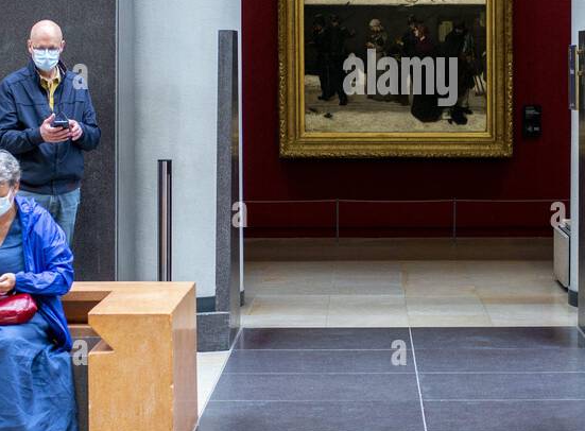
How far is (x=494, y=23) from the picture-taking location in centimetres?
1172

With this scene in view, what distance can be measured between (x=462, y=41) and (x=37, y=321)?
7018mm

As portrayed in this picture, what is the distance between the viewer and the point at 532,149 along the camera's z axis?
39.4 feet

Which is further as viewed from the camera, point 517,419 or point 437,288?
point 437,288

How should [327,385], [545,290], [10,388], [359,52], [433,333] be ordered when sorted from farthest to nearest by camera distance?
[359,52] > [545,290] > [433,333] > [327,385] > [10,388]

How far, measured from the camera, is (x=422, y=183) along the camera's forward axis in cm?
1213

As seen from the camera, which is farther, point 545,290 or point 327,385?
point 545,290

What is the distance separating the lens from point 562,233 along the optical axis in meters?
9.96

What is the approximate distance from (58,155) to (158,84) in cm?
122

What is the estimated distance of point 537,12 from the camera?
11.8 meters

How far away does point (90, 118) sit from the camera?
748 centimetres

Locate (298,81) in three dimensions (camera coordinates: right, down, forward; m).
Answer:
(0.06, -1.24, 11.91)

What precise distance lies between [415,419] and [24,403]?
1.85m

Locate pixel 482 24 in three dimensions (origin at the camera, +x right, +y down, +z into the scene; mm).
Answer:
(1749, -1755, 11748)

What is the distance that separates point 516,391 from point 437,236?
5338 millimetres

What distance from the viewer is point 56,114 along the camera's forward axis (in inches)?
291

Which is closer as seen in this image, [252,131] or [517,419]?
[517,419]

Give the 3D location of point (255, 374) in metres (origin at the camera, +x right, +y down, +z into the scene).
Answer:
(-0.20, 0.88, 7.27)

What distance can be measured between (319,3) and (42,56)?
4.96m

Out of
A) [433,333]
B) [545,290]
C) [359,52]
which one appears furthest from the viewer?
[359,52]

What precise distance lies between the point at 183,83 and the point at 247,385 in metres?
2.30

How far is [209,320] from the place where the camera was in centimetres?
797

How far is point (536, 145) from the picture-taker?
472 inches
